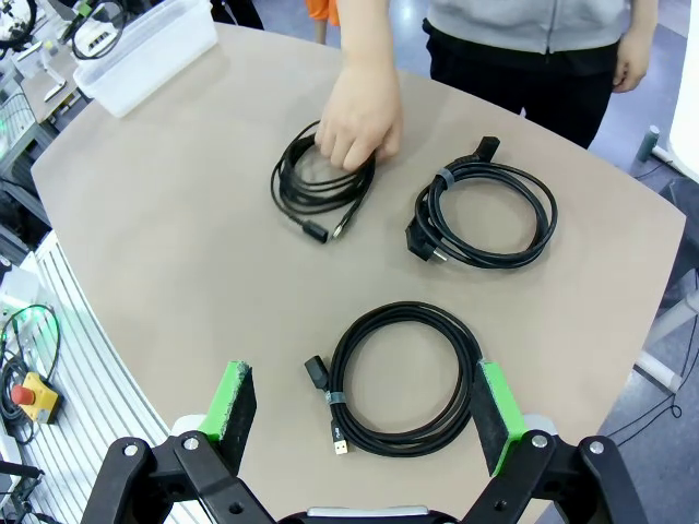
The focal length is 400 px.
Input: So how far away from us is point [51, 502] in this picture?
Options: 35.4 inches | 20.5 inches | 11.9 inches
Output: 20.5 inches
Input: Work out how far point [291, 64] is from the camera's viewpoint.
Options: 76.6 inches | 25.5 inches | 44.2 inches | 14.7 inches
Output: 25.5 inches
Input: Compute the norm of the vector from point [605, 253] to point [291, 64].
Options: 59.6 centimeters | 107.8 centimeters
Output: 59.6 centimeters
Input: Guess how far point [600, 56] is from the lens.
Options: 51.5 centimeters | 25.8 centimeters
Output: 51.5 centimeters
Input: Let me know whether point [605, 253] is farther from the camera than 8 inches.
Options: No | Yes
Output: Yes
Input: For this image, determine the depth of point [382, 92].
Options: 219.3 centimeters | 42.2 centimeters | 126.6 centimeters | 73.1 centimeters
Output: 42.2 centimeters
